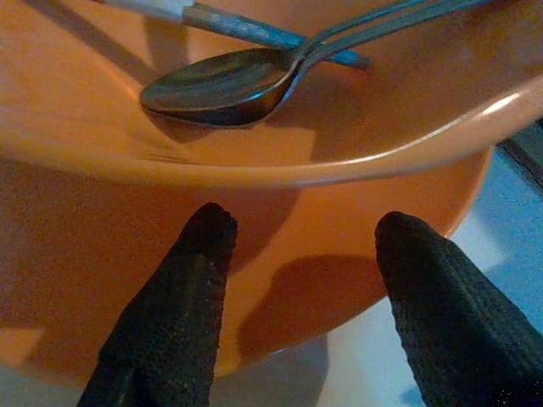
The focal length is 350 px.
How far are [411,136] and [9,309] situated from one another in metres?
0.11

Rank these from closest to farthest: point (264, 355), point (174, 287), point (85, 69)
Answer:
1. point (174, 287)
2. point (264, 355)
3. point (85, 69)

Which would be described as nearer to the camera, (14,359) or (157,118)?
(14,359)

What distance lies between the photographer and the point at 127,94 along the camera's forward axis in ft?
0.41

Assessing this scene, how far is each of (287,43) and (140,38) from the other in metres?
0.06

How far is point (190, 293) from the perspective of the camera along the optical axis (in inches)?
2.62

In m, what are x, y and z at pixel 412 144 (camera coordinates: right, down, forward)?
(0.027, -0.012, 0.067)

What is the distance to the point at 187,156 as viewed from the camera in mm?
120

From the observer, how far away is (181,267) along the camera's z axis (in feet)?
0.23

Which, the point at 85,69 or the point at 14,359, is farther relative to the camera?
the point at 85,69

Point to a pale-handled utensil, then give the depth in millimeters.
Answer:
[254,30], 110 millimeters

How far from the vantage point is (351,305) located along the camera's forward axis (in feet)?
0.32

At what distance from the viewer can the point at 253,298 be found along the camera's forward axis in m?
0.10

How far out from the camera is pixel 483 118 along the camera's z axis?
6.4 cm

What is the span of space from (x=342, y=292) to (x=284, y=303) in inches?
0.66

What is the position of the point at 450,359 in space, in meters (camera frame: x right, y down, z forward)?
(0.032, 0.028, 0.062)

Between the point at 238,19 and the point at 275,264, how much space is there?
0.258 feet

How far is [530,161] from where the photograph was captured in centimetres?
16.6
